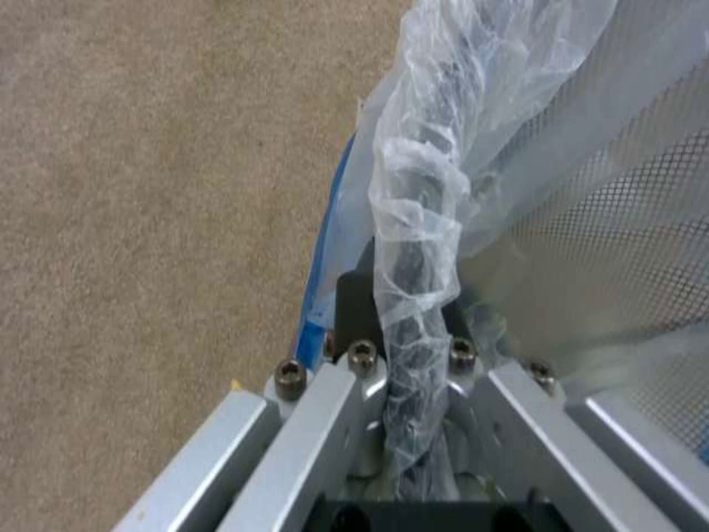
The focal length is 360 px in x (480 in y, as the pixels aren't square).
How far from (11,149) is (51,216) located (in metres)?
0.059

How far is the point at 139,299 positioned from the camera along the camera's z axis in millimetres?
315

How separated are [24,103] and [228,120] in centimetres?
17.8

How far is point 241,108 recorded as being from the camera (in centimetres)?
36.8

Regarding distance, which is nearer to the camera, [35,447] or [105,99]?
[35,447]

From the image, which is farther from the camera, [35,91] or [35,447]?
[35,91]

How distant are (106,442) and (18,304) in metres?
0.114

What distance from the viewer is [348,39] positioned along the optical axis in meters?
0.411

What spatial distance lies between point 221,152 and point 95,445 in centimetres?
22.1

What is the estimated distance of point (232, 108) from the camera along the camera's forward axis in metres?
0.366

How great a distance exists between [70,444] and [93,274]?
0.347ft

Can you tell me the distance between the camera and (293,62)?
0.390 metres

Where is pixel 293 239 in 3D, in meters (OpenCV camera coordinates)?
(-0.062, -0.023, 0.356)

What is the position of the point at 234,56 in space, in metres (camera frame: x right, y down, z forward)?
(-0.129, -0.170, 0.376)

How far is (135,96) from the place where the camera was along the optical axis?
346mm

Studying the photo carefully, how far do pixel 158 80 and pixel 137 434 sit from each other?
25.1 centimetres

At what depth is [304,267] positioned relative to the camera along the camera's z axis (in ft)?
1.164

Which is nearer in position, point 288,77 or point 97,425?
point 97,425

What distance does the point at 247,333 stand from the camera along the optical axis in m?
0.331

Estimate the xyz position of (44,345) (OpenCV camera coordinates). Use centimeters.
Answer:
(-25.9, 4.6, 29.3)

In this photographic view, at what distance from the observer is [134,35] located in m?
0.356
